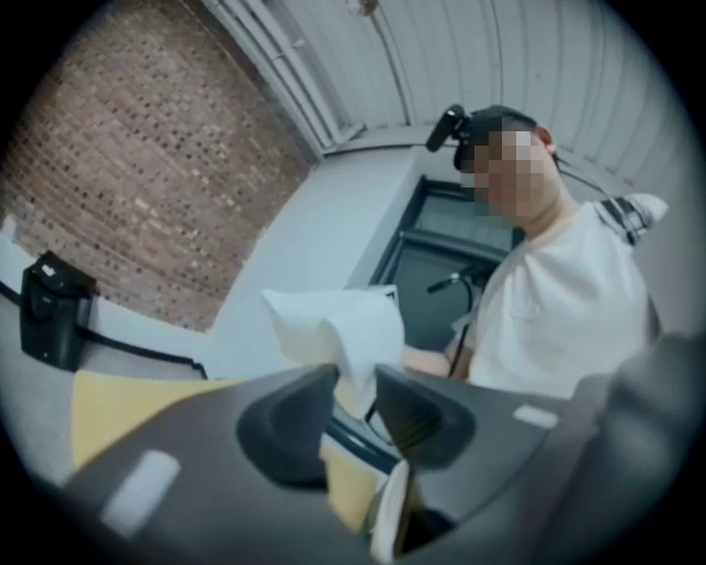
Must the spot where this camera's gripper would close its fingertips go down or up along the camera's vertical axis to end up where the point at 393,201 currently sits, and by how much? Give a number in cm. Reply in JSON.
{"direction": "up", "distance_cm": 61.6}

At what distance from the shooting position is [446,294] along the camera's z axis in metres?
1.10

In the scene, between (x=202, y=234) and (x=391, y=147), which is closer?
(x=202, y=234)

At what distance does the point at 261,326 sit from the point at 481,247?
1605mm

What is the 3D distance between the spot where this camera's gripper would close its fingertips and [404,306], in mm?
1148

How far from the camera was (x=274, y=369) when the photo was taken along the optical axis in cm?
88.2

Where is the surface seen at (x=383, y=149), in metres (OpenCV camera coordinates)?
(0.280, -1.314, 1.368)

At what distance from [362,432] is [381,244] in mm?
1235

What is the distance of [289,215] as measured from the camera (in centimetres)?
145.6

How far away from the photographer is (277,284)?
1143mm

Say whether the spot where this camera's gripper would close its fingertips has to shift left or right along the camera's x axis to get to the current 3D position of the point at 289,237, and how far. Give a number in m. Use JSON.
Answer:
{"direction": "left", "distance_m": 0.552}

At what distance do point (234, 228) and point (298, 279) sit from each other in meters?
0.86

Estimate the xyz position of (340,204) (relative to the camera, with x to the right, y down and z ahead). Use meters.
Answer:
(-0.113, -0.611, 1.225)

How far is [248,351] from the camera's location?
1015 mm

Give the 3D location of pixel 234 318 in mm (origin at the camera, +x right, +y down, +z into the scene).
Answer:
(-1020, 302, 1214)

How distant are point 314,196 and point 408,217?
865 millimetres

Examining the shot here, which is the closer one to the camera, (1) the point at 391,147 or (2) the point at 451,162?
(2) the point at 451,162

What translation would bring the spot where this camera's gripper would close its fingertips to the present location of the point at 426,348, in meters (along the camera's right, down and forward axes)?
(0.490, 0.403, 0.954)

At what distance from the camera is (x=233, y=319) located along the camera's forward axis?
1214 millimetres

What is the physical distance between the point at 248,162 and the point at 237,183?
8.50 inches

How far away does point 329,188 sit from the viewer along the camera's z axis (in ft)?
4.57

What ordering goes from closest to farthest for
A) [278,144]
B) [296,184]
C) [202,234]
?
1. [202,234]
2. [278,144]
3. [296,184]

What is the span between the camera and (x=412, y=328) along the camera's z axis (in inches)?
44.78

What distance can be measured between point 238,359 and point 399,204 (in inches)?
65.82

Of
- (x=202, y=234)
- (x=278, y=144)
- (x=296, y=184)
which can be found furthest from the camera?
(x=296, y=184)

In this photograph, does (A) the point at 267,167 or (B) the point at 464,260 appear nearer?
(B) the point at 464,260

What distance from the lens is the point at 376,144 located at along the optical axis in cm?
135.1
